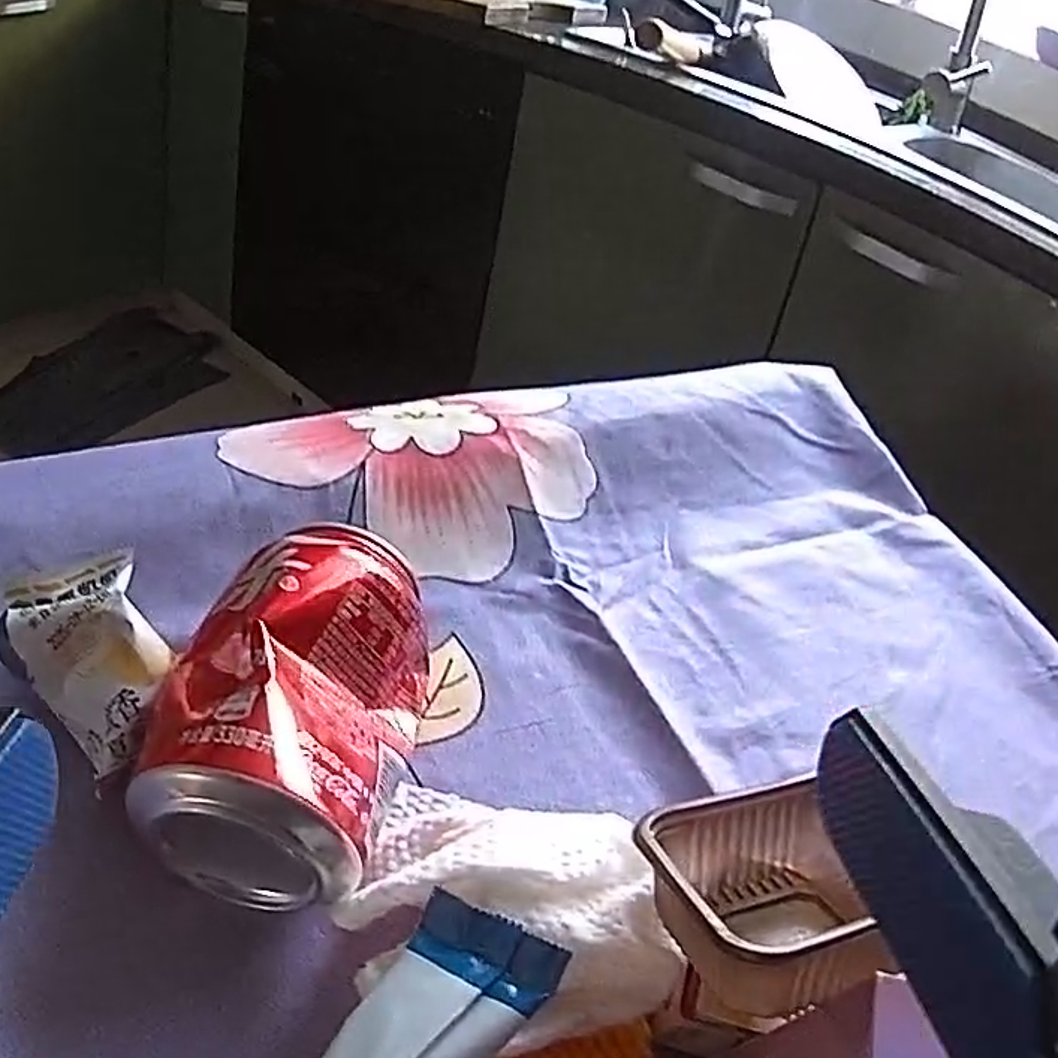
gripper aperture needed for the crushed red can located at column 279, row 737 (centimeters)? Leave out the unit.
7.1
What's the z-distance of the purple floral cloth located at column 669, row 573 from the camera (centimeters)? Leave out the unit.
38.1
Report the depth value at the crushed red can located at column 279, row 737. Use centimeters. Leave out the unit.
21.8
